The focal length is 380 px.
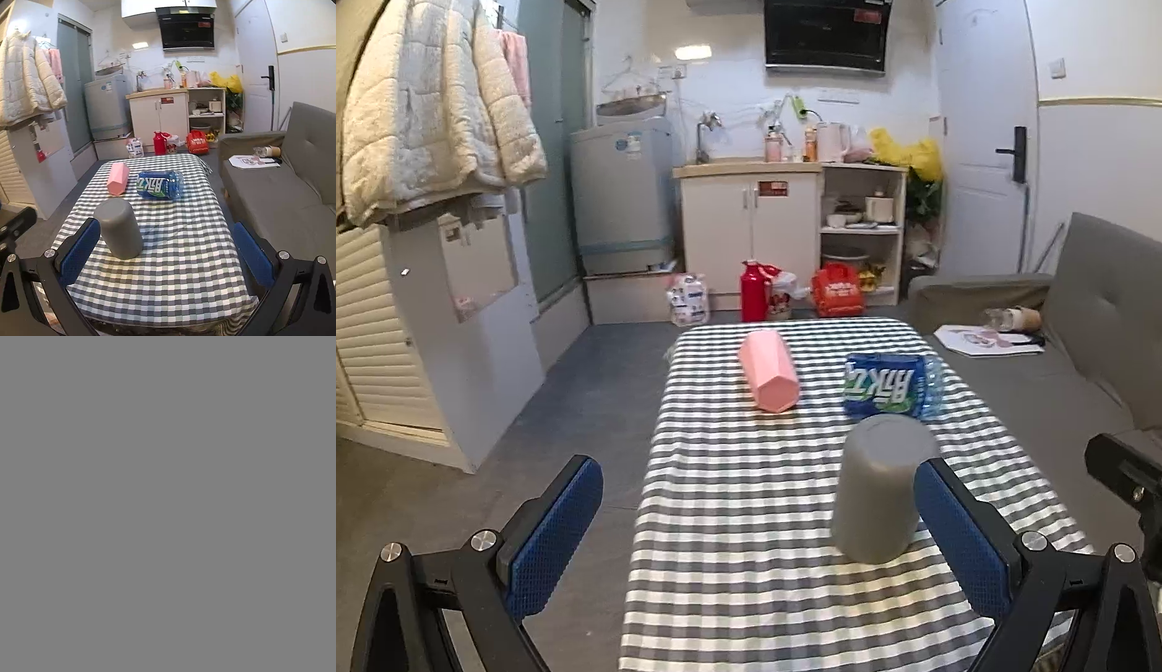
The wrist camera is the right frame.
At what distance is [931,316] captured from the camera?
110.0 centimetres

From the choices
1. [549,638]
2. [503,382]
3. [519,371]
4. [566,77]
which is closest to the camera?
[549,638]

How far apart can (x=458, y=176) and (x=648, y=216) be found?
1.18 meters

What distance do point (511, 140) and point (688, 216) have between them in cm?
115.2

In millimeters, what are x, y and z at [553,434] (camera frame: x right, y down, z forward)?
(-689, 339, 1182)

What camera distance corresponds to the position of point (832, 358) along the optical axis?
0.54 m

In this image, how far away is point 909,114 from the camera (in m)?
1.97

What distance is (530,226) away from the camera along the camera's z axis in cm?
145.0

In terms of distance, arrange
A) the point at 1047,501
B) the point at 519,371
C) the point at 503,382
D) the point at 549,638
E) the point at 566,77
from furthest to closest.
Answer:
the point at 566,77, the point at 519,371, the point at 503,382, the point at 549,638, the point at 1047,501

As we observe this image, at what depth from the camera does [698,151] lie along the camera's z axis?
6.841ft

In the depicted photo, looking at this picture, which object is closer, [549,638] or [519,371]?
[549,638]

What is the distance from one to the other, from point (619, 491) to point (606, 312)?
1.29 m

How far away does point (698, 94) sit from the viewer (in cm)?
196.9

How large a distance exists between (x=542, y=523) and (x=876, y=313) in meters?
2.13

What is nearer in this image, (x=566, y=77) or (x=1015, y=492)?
(x=1015, y=492)

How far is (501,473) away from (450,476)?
0.742ft

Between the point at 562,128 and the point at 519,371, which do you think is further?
the point at 562,128

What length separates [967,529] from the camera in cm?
6.9

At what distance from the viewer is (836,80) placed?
6.315 feet

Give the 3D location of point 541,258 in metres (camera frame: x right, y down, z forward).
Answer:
(-0.965, -0.369, 1.558)

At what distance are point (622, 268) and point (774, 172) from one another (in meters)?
0.94

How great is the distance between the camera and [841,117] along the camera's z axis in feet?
6.64

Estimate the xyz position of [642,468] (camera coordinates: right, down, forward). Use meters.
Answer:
(-0.318, 0.390, 1.052)
